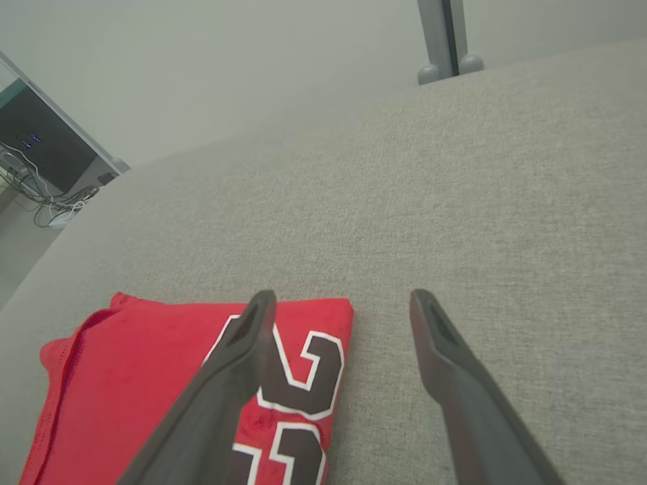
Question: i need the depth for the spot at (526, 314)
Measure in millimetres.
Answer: About 148 millimetres.

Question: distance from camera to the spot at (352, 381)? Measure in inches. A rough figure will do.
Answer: Its depth is about 6 inches.

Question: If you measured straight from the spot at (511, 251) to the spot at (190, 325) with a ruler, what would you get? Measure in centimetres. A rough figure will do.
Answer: My estimate is 18 centimetres.

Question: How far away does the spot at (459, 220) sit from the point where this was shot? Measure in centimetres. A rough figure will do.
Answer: About 20 centimetres from the camera.

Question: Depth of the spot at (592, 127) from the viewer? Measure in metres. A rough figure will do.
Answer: The camera is 0.20 metres from the spot at (592, 127).

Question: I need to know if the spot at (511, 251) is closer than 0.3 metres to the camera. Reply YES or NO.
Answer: YES

